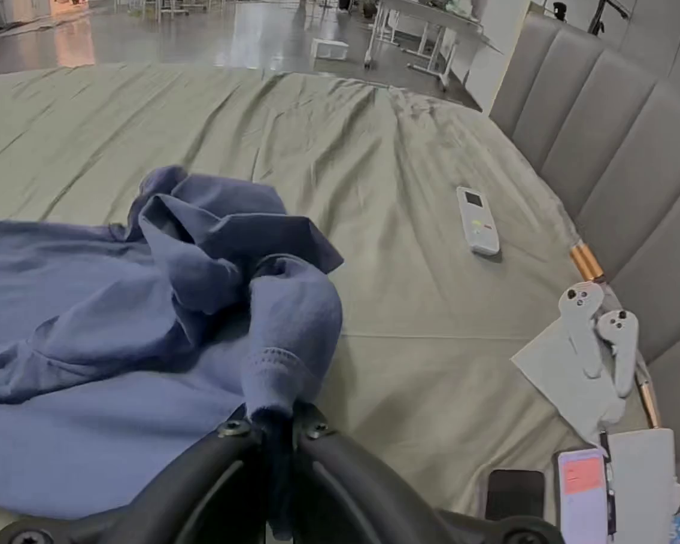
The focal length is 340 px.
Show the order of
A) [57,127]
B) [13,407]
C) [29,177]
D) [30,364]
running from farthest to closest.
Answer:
[57,127] > [29,177] > [30,364] > [13,407]

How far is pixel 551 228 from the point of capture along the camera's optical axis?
0.55 metres

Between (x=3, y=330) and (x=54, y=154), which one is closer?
(x=3, y=330)

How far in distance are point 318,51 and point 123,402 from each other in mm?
3217

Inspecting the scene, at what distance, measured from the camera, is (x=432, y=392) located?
298 mm

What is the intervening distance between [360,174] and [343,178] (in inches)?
1.32

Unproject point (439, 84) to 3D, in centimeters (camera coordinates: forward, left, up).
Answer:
(298.6, -104.7, 182.5)

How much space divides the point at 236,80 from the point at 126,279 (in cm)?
62.7

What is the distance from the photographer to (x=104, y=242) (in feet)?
0.96

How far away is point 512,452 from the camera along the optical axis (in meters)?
0.27

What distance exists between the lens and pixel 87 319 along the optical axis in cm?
22.2

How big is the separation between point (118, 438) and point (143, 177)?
34.3 cm

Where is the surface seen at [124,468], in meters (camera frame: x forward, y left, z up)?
(0.164, 0.133, -0.130)

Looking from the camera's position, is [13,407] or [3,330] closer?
[13,407]

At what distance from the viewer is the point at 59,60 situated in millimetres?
2112

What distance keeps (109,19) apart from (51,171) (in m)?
5.69

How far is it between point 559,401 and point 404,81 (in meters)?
3.10

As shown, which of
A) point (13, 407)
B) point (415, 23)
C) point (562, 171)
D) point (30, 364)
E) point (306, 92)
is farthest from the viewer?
point (415, 23)

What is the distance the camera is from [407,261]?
39.9 cm

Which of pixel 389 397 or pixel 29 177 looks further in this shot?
pixel 29 177

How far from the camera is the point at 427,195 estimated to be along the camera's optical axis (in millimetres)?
506

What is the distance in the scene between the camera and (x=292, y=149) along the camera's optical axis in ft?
1.67

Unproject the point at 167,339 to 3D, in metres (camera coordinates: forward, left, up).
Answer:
(0.234, 0.131, -0.053)
